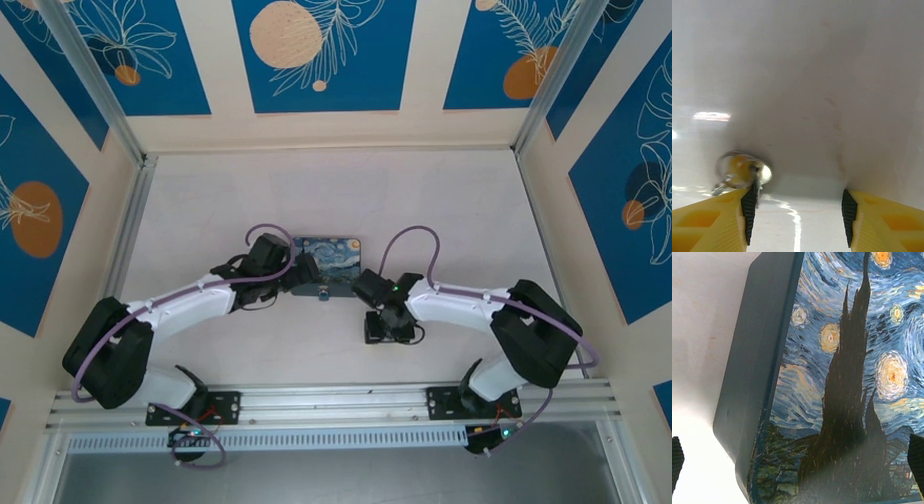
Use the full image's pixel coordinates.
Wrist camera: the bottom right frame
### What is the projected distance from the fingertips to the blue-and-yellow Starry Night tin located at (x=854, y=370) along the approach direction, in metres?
Roughly 0.015 m ahead of the tips.

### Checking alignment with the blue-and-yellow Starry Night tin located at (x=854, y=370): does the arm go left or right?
Hmm, right.

